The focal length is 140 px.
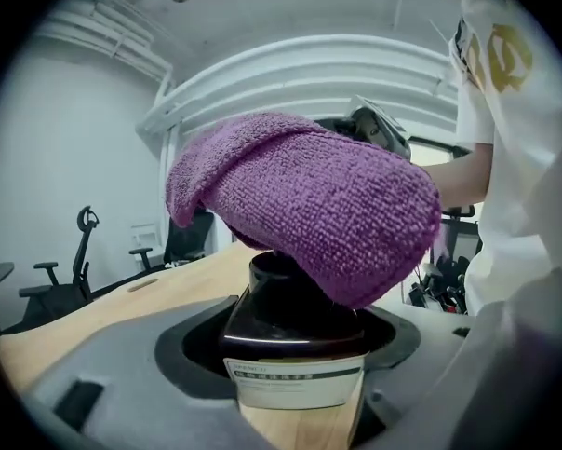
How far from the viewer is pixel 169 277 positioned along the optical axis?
16.92 inches

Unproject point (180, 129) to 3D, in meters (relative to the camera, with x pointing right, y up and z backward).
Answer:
(-1.295, 1.216, -1.389)

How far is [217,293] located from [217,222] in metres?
1.224

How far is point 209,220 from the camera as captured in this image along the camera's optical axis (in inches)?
55.02

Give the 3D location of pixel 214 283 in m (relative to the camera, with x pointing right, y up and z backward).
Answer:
(-0.222, -0.194, -0.427)

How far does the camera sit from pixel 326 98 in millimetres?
965

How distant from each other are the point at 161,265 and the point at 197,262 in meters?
0.932

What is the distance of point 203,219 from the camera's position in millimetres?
1390

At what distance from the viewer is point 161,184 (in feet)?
4.627

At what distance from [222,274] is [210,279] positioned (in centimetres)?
5.2

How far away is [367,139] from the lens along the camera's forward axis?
11.8 cm

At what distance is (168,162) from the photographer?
1352 millimetres

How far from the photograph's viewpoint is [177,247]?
4.057 ft

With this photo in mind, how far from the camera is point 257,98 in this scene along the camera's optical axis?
3.607ft

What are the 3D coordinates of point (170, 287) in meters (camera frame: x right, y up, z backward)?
(-0.359, -0.200, -0.372)
